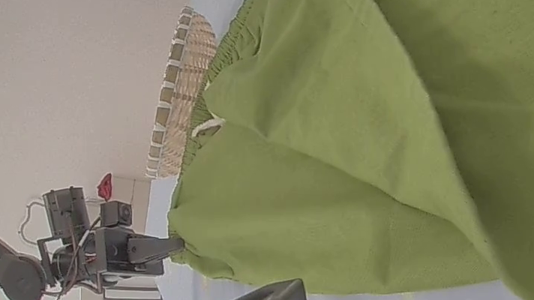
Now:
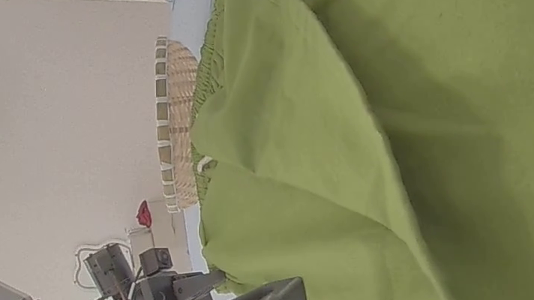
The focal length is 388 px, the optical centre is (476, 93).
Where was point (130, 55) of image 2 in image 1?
[137, 27]
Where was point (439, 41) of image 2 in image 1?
[489, 33]
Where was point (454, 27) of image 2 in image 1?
[505, 23]
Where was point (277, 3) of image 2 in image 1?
out of view
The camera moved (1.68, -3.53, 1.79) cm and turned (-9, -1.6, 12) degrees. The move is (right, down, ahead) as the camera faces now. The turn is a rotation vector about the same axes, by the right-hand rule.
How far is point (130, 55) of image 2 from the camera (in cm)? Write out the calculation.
Same point in image 1: (137, 27)
Lens distortion: too large to triangulate
Estimated depth: about 204.7 cm
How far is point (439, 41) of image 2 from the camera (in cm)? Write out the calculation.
Same point in image 1: (489, 33)
Lens distortion: small
With the camera's turn undone = (489, 33) rotated by (9, 1.6, -12) degrees = (481, -34)
Disparity in y = -34 - 41 = -75 px
Pixels from centre = -34 - 93 = -127 px
Depth = (focal length * move down - pixels from centre * move ahead) / disparity = (388 * (-3.53) - (-127) * 1.79) / (-75) = (-1369.64 - (-227.33)) / (-75) = -1142.31 / (-75) = 15.2 cm
